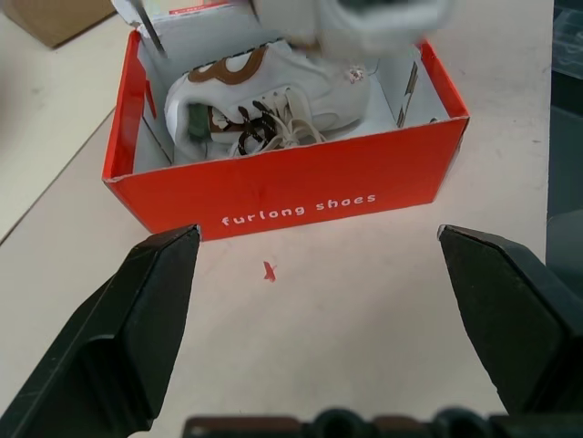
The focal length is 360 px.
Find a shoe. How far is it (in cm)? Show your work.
Pixel: (331, 91)
Endpoints: (165, 103), (367, 78)
Size in pixels = sqrt((367 - 165)^2 + (103 - 78)^2) = 204 px
Physical size ≈ 15.1 cm
Distance from the camera = focal length * physical size / size in pixels = 360 * 15.1 / 204 = 26.6 cm
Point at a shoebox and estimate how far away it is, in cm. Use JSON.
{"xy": [389, 161], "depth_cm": 20.6}
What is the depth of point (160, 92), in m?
0.288
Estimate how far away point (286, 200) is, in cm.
22.7
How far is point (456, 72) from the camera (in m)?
0.311
